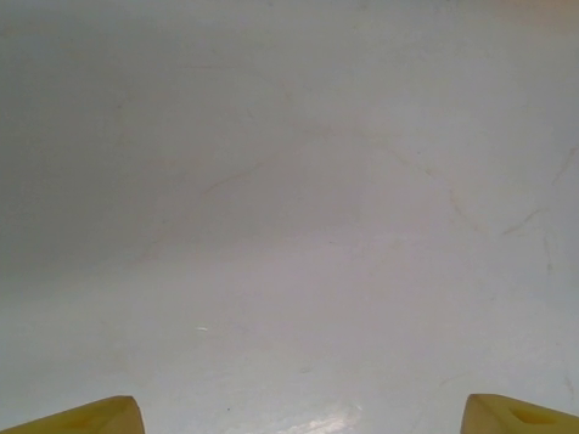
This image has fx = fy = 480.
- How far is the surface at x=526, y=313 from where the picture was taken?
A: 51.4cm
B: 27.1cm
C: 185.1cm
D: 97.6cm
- B: 27.1cm
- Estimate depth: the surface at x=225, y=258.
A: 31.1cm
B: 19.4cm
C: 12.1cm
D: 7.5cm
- B: 19.4cm
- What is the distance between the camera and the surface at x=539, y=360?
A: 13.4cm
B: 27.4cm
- B: 27.4cm
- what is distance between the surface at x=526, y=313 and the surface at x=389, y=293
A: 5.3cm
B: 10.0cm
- B: 10.0cm
